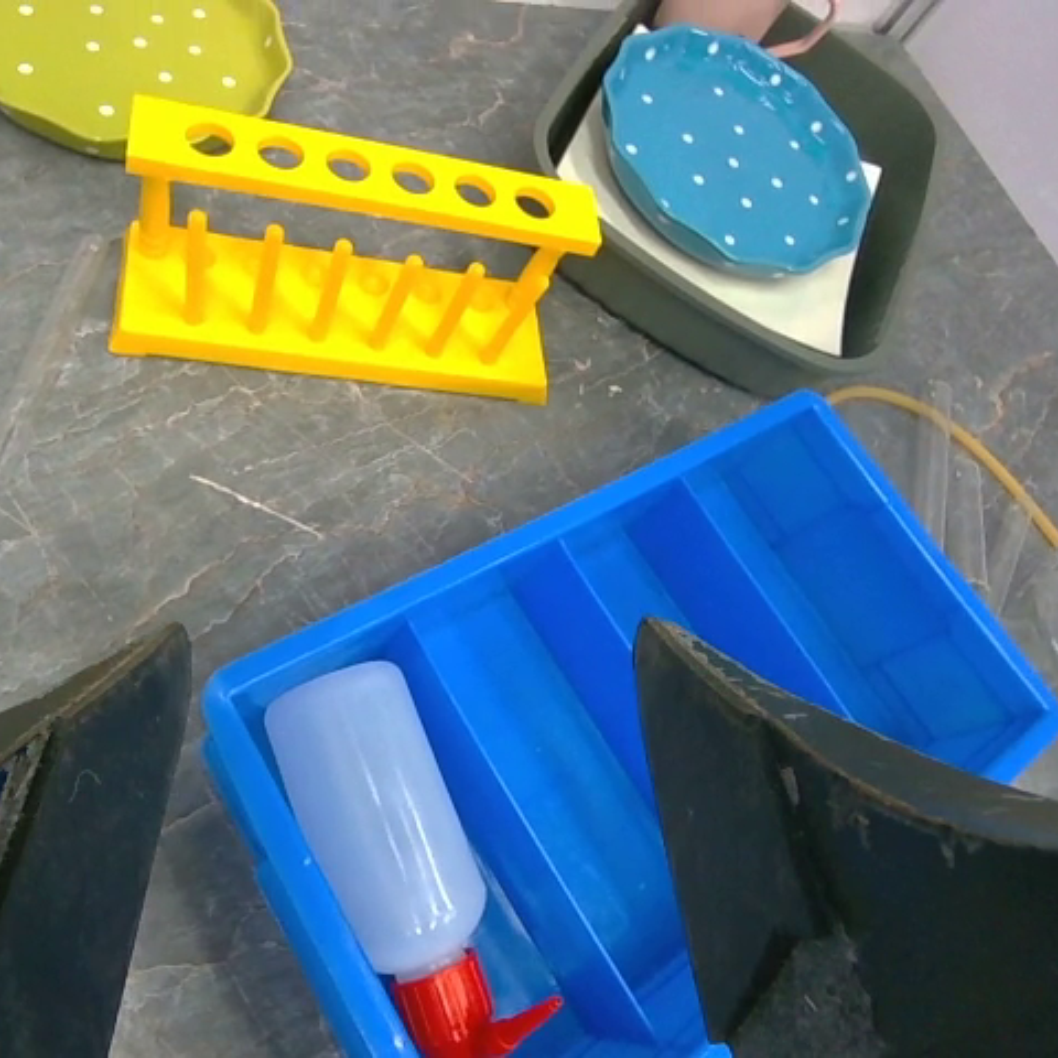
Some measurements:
How far should the jaws open to grab the yellow rack in m? Leave out the unit.
Answer:
0.114
What would the yellow rack measure tip to tip in m? Leave out the unit.
Answer:
0.219
The bottle at (360, 776) from the yellow rack at (203, 296), distance in m? Leave out the unit.
Answer:
0.261
